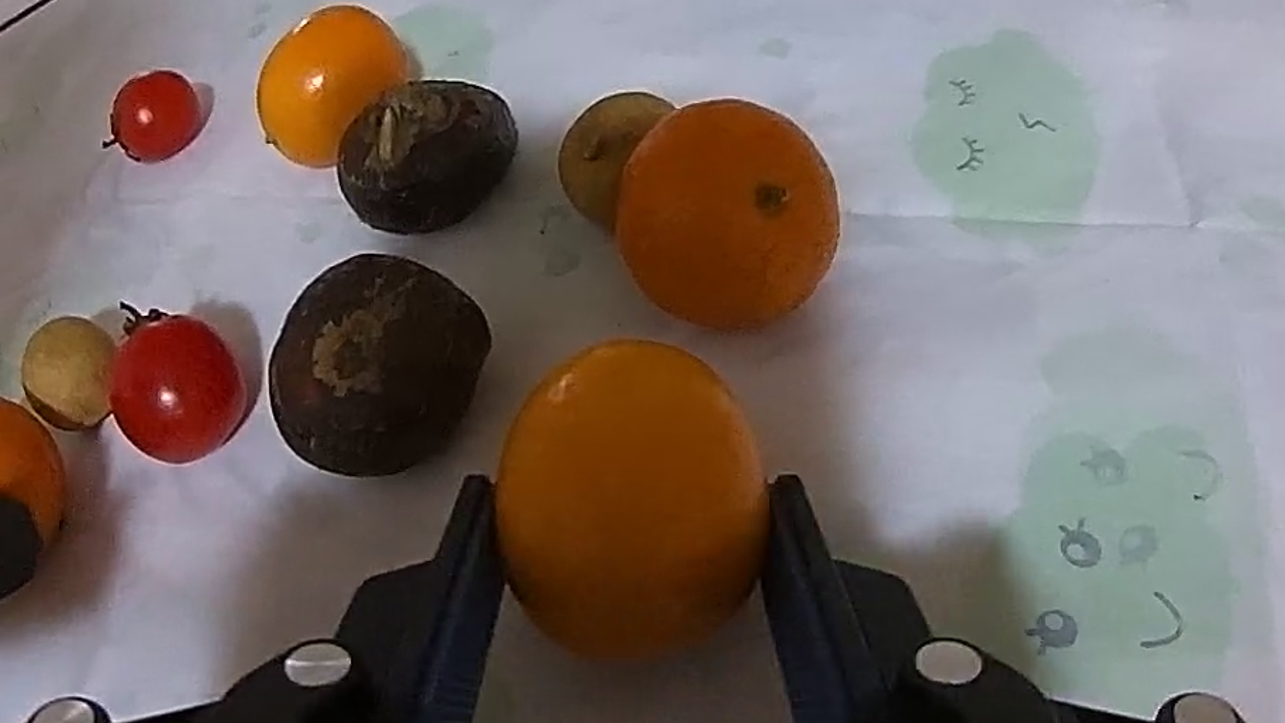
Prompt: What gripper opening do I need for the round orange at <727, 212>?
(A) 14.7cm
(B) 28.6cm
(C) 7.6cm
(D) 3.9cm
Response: (D) 3.9cm

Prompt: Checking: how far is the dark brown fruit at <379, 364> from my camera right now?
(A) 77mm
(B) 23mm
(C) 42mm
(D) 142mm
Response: (D) 142mm

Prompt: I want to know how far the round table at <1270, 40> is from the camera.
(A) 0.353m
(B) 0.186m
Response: (B) 0.186m

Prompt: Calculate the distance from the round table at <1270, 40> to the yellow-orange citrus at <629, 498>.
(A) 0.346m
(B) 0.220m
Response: (B) 0.220m

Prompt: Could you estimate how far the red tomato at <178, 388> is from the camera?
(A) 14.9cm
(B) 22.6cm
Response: (A) 14.9cm

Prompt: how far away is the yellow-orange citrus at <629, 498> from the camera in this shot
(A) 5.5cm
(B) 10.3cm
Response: (B) 10.3cm

